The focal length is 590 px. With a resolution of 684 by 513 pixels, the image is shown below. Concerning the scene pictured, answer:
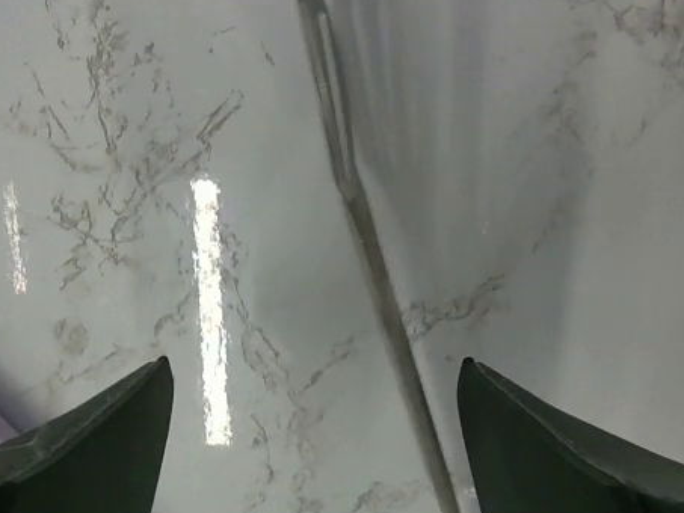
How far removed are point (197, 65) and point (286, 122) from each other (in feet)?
0.101

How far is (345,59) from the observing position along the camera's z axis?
166 millimetres

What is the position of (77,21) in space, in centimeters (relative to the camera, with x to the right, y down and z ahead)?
(-7.8, -6.9, 17.4)

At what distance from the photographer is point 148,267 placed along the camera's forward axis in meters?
0.185

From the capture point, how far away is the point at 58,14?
0.574ft

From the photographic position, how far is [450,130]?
0.166 m

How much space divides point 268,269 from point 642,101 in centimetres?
11.2

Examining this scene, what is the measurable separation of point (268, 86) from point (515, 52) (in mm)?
68

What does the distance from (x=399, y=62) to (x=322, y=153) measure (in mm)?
32

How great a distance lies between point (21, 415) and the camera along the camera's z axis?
0.200m

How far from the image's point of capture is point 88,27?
17.4 cm

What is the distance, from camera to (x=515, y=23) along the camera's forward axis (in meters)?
0.159

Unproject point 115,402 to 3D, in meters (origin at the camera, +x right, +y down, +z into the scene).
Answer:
(-0.044, 0.028, 0.111)

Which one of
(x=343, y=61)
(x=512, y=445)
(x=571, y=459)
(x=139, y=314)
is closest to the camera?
(x=571, y=459)

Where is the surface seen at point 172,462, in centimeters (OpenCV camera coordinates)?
(-5.8, 7.1, 19.7)

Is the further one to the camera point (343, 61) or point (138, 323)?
point (138, 323)

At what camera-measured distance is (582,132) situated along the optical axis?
16.1cm

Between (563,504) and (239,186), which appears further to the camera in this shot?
(239,186)

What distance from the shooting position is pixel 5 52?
0.179m

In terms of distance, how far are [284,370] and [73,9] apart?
0.125 m

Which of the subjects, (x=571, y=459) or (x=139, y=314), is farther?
(x=139, y=314)

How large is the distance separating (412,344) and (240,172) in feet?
0.238

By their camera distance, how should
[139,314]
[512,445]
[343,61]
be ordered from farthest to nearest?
[139,314]
[343,61]
[512,445]
